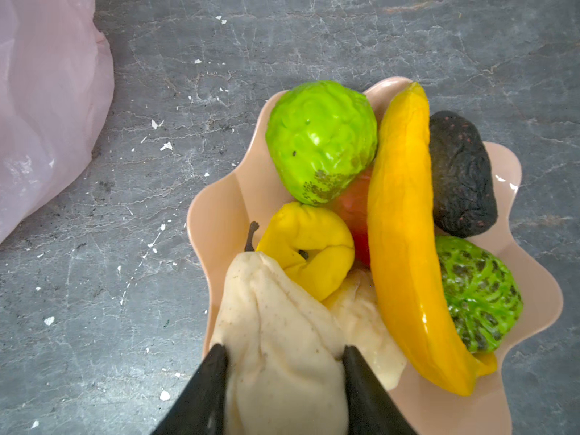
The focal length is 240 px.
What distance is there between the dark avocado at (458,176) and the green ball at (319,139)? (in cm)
Close to 9.8 centimeters.
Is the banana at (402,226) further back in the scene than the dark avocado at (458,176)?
no
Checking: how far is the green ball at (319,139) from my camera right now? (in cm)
About 13.7 centimeters.
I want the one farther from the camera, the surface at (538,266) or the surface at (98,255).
The surface at (98,255).
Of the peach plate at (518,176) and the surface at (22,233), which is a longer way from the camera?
That's the surface at (22,233).
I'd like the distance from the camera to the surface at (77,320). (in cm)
That's 20.2 centimeters.
